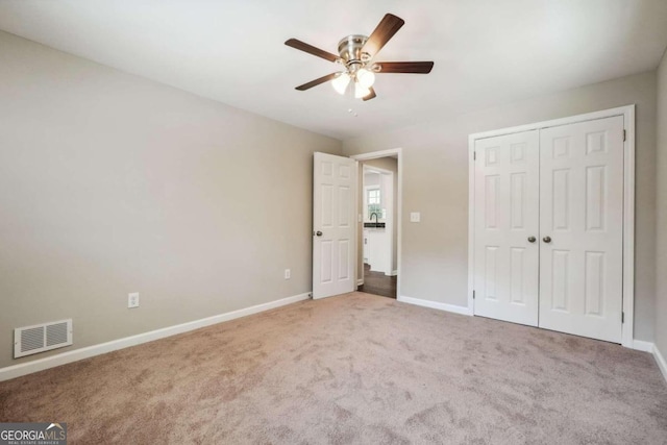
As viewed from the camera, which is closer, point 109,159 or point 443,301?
point 109,159

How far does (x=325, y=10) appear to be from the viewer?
1738mm

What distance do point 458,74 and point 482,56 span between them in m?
0.28

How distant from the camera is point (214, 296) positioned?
10.0ft

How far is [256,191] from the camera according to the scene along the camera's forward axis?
345 centimetres

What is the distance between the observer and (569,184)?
2756 mm

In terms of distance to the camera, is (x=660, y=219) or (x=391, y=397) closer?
(x=391, y=397)

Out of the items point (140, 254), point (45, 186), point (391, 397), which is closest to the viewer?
point (391, 397)

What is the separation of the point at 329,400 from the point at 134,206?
2195 millimetres

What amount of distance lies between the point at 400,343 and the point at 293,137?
2.78 m

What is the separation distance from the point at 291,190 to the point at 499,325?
283 centimetres

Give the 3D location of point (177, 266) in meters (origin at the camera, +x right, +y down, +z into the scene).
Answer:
(-1.48, 0.42, 2.78)

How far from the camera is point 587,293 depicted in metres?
2.69

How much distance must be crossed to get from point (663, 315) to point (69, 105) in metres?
4.64

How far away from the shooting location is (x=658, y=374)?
204 cm

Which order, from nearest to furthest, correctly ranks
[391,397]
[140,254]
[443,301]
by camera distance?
[391,397] → [140,254] → [443,301]

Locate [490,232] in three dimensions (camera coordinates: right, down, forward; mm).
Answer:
(1724, 115, 3223)

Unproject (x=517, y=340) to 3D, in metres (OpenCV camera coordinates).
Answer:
(1.66, 1.06, 2.64)

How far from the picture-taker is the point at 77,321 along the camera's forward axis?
2.24 metres

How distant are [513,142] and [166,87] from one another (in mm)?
3474

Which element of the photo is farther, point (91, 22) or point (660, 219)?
point (660, 219)

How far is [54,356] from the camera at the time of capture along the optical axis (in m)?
2.13

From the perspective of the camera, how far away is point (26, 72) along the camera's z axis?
2033 mm
